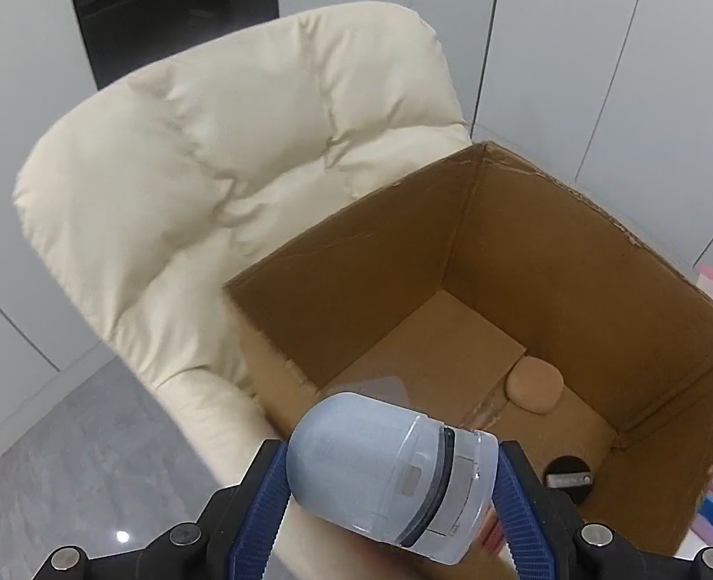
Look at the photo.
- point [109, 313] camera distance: 32 centimeters
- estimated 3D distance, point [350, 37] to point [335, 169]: 16 centimeters
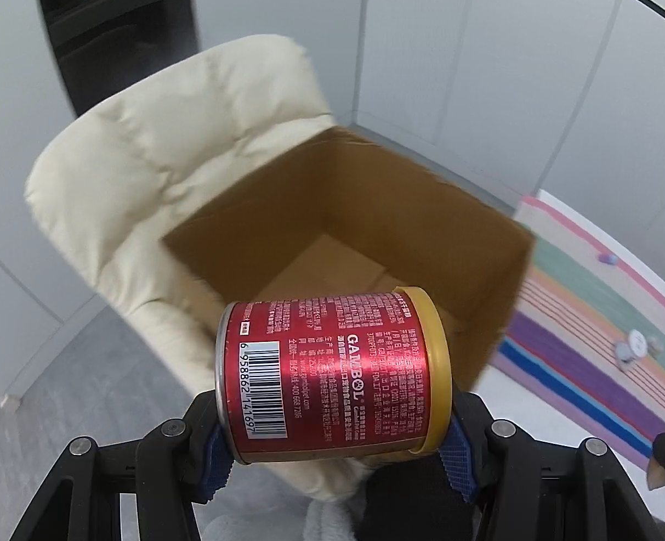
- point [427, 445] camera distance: 9 centimeters
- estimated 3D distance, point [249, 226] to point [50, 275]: 76 centimeters
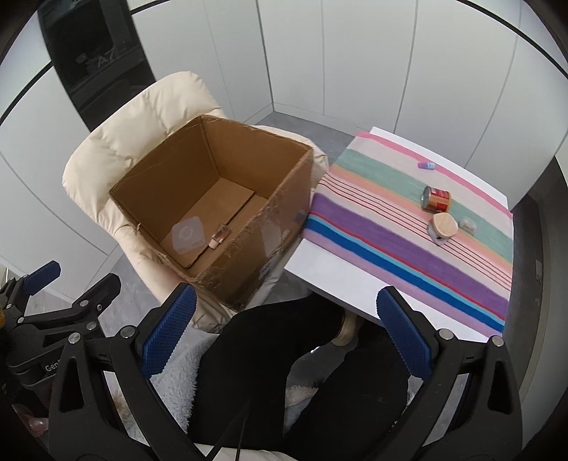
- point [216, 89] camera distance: 103 centimeters
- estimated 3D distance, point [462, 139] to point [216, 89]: 136 centimeters
